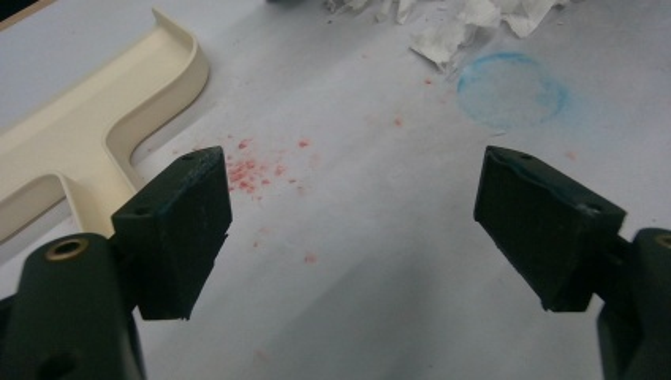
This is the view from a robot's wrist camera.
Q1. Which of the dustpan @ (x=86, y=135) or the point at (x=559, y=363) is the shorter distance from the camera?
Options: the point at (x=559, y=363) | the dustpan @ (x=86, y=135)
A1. the point at (x=559, y=363)

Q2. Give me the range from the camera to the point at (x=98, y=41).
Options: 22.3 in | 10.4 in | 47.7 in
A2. 10.4 in

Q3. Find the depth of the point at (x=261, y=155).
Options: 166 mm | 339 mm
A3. 166 mm

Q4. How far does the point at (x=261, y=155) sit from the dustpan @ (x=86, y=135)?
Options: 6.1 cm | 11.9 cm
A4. 11.9 cm

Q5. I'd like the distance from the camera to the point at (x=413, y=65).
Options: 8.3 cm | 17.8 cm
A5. 17.8 cm

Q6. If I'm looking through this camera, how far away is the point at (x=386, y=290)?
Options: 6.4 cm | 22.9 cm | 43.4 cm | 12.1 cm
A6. 12.1 cm

